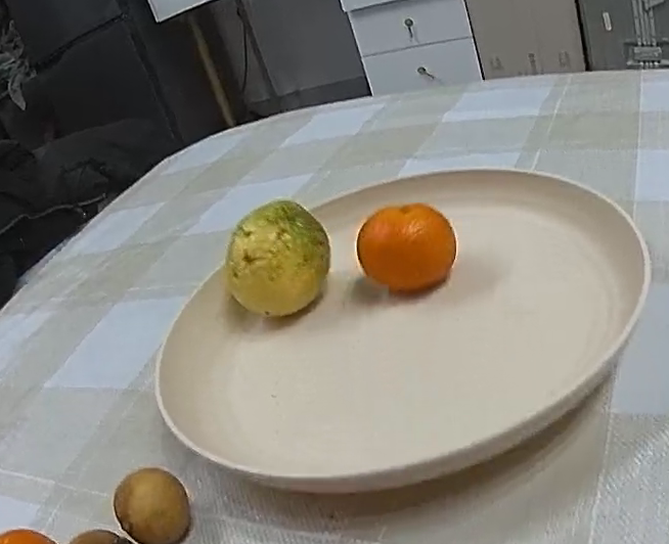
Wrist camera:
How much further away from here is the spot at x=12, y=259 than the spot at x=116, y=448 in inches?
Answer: about 22.9 inches
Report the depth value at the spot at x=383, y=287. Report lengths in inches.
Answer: about 11.6 inches
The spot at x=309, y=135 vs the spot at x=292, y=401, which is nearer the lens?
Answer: the spot at x=292, y=401
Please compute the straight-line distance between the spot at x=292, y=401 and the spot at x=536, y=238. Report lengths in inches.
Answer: about 5.2 inches
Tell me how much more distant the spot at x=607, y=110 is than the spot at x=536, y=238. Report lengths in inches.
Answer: about 5.4 inches
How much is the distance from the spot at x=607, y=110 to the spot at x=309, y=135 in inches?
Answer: about 10.7 inches
